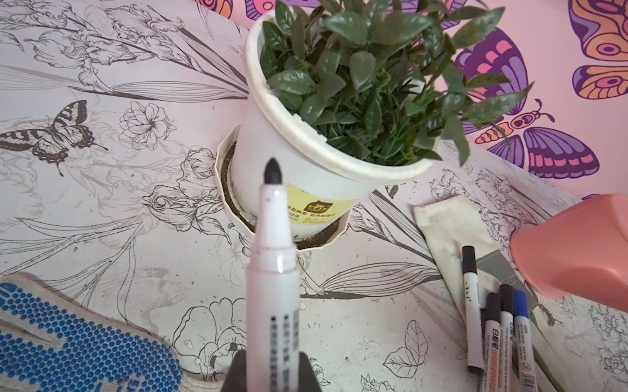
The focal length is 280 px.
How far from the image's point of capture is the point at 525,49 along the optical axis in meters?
0.48

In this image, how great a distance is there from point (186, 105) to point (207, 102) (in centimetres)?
2.8

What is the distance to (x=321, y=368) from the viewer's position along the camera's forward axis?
0.25 m

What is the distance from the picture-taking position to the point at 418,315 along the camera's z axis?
0.33 meters

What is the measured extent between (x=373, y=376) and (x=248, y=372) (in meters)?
0.25

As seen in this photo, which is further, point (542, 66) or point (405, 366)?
point (542, 66)

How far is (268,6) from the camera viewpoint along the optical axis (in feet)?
1.47

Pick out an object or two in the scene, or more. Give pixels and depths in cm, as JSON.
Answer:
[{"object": "blue-dotted glove", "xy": [29, 366], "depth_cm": 15.3}, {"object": "white pen", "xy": [272, 293], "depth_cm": 6.3}, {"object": "cream cloth", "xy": [443, 241], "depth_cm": 39.7}]

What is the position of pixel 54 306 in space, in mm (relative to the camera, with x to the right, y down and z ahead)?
(-188, 75, 173)

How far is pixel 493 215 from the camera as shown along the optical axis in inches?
19.57

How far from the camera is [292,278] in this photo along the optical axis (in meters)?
0.07

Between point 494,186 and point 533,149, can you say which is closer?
point 494,186

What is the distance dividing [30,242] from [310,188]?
0.736 feet

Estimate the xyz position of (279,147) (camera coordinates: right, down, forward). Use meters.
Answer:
(-0.025, -0.031, 0.194)

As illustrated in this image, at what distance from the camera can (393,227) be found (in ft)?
1.24

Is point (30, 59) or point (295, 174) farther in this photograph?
point (30, 59)

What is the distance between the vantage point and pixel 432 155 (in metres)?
0.21

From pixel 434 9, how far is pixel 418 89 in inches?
1.62
